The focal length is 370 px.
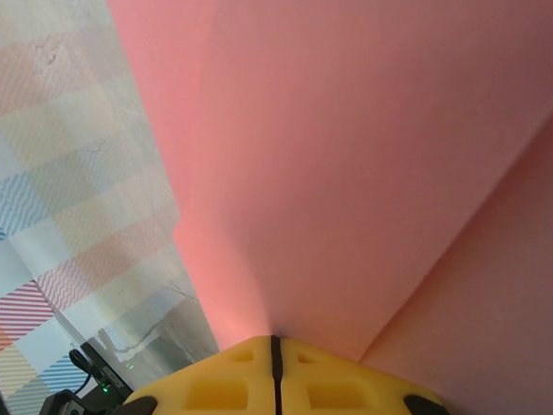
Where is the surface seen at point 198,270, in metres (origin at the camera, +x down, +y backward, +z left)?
(0.018, -0.105, 0.022)

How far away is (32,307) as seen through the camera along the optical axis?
64.3cm

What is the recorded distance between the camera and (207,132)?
0.070m

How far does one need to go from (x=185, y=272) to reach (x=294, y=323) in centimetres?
4.6

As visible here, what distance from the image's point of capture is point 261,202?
6.8 cm

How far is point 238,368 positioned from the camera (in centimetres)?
7.2

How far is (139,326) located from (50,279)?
0.912 feet

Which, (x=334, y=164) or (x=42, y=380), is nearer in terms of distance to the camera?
(x=334, y=164)

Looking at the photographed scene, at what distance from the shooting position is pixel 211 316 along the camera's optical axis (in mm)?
117

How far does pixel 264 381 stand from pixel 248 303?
27 mm

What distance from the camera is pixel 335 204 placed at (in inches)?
2.19

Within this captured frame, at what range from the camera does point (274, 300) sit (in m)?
0.083

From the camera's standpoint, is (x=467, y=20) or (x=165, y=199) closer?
(x=467, y=20)

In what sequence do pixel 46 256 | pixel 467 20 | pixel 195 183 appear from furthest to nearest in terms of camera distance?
1. pixel 46 256
2. pixel 195 183
3. pixel 467 20

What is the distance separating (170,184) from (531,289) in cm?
7.5

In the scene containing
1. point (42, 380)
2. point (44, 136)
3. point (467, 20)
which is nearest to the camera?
point (467, 20)

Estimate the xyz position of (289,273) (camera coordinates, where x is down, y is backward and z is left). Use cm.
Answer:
(1.3, -7.3, -0.3)

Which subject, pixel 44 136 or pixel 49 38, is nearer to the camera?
pixel 49 38

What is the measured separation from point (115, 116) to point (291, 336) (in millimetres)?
70

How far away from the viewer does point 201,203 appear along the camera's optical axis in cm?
8.4

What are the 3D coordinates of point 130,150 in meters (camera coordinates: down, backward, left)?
(-0.015, -0.098, 0.038)

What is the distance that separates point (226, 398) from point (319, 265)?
1.25 inches

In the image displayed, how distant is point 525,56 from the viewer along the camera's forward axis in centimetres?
3.3
